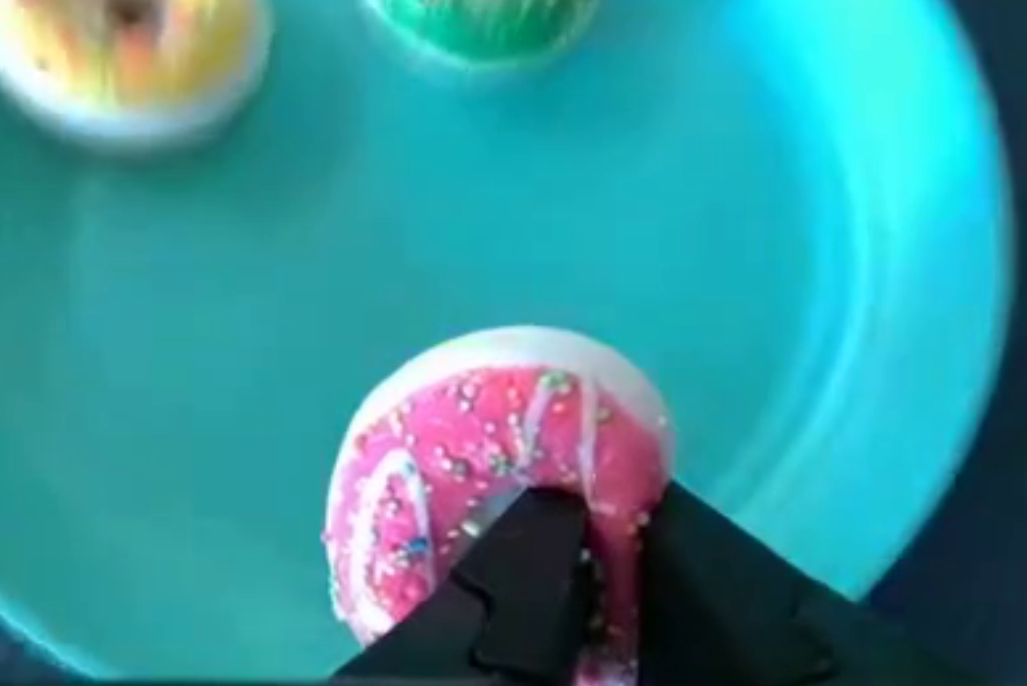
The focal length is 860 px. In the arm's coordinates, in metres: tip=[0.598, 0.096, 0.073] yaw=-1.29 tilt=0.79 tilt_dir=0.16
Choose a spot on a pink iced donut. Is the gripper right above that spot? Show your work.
Pink iced donut: at (480, 478)
Spot straight below the gripper: (618, 514)
Gap right in the picture ≈ -0.019 m
Gap up in the picture ≈ -0.001 m
Picture right, in the arm's axes = (cos(yaw), sin(yaw)) = (cos(-1.29), sin(-1.29)) = (0.277, -0.961)
Picture up, in the arm's axes = (-sin(yaw), cos(yaw)) = (0.961, 0.277)
Move = gap right × picture right + gap up × picture up = -0.019 × (0.277, -0.961) + (-0.001) × (0.961, 0.277) = (-0.006, 0.018) m
Target = tip + move = (0.598, 0.096) + (-0.006, 0.018) = (0.592, 0.114) m
Length of the move = √((-0.006)² + 0.018²) = 0.019 m
Lined up (within 0.02 m)? 0.019 < 0.02, so yes
